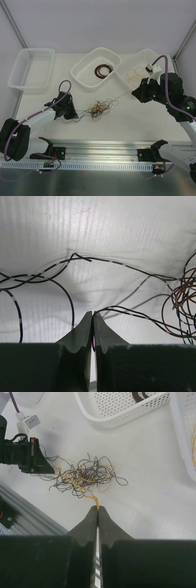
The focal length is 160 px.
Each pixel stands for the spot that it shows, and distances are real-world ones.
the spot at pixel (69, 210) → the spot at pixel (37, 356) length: 11 cm.
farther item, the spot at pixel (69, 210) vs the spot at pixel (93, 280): The spot at pixel (93, 280).
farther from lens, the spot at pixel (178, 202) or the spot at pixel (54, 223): The spot at pixel (178, 202).
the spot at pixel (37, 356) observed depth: 3 cm.
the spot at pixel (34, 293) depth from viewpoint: 13 cm.
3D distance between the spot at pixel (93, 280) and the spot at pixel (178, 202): 10 cm.
